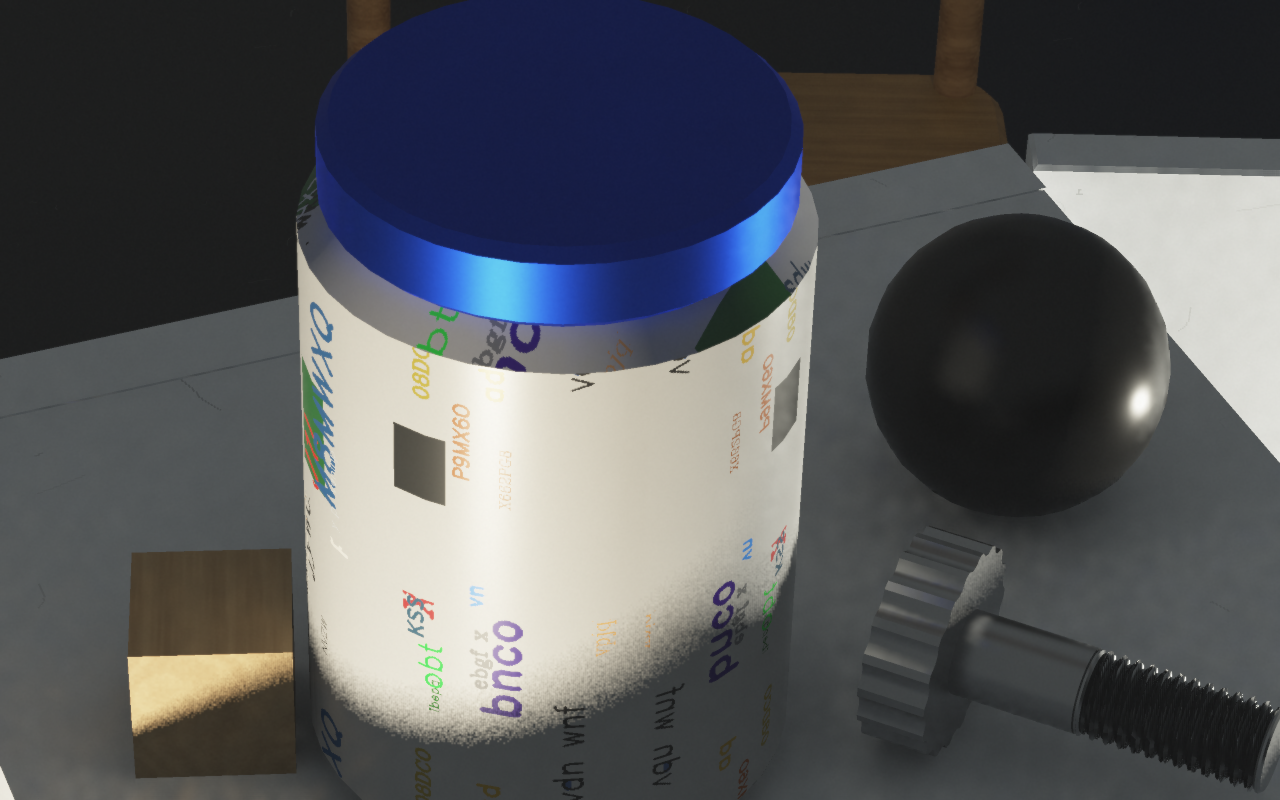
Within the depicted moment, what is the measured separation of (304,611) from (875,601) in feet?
0.34

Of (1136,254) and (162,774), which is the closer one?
(162,774)

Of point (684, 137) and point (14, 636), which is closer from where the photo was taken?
point (684, 137)

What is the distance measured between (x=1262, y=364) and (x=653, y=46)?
0.912 feet

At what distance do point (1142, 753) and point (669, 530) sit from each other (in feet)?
0.39

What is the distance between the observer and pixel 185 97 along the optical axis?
11.172ft

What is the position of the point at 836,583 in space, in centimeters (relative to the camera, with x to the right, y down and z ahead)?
(3.6, 3.4, 74.1)

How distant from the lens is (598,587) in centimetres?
63.6

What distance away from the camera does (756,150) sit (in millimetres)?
624

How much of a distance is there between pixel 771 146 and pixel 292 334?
196 mm

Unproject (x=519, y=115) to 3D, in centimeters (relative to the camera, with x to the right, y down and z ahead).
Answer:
(-1.9, -4.5, 63.0)

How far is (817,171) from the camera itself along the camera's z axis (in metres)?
2.52

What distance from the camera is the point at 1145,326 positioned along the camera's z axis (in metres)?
0.73

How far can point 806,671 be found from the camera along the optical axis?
721 millimetres

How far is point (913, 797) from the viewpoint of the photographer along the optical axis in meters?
0.69

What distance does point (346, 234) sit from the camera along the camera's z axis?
0.62 meters

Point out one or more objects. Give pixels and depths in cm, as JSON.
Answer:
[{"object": "cube", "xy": [212, 663], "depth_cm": 67.9}, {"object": "bolt", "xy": [1035, 674], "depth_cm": 68.5}]

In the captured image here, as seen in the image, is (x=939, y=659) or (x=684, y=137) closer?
(x=684, y=137)
